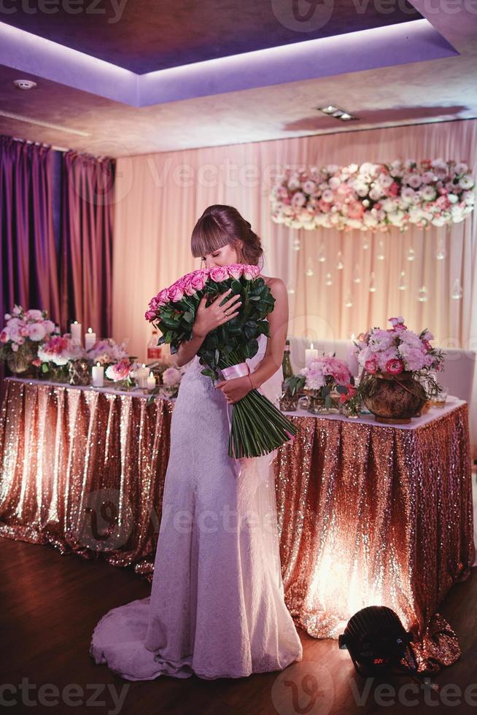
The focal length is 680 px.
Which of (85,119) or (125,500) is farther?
(85,119)

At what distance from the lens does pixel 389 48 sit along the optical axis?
4.07 meters

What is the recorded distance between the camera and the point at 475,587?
346cm

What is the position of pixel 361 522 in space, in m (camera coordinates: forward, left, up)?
(2.97, -0.54, -0.72)

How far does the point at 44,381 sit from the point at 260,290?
2297 millimetres

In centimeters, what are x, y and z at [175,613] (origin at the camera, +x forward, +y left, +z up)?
(266, 25, -100)

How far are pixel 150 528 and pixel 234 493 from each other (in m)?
1.26

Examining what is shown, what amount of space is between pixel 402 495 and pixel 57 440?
216 centimetres

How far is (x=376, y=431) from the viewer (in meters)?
2.93

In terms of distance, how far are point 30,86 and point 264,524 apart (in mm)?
3444

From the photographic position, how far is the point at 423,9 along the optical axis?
3197 millimetres

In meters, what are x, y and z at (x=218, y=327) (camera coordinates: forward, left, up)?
(2.41, 0.07, 0.11)

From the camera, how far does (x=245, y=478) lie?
8.53 ft

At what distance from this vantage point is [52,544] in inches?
156

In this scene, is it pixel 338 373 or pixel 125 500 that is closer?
pixel 338 373

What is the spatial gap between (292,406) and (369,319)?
3104 mm

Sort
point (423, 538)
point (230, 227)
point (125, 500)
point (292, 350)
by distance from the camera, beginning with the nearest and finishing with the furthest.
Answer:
point (230, 227), point (423, 538), point (125, 500), point (292, 350)

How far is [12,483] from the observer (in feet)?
14.2

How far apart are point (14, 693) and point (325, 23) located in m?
3.89

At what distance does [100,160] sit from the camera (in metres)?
7.29

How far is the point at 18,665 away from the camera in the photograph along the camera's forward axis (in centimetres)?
267

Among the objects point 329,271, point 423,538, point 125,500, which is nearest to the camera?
point 423,538

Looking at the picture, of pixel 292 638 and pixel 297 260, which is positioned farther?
pixel 297 260
